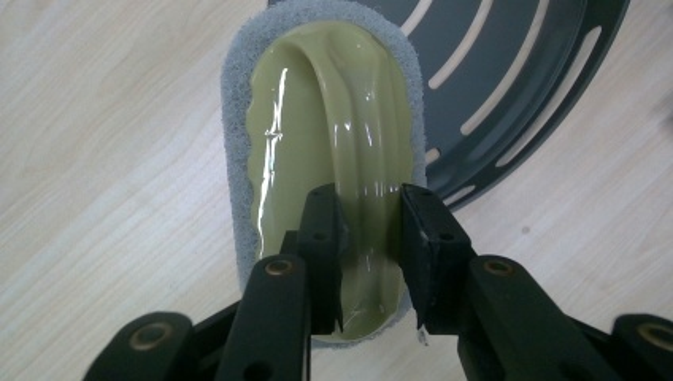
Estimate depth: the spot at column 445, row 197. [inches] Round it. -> Maybe 10in.
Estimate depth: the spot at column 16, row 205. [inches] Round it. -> Maybe 9in.
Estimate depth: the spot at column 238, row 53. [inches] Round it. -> Maybe 4in.
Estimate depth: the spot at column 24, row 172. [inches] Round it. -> Maybe 9in.
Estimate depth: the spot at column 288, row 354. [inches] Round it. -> Maybe 2in.
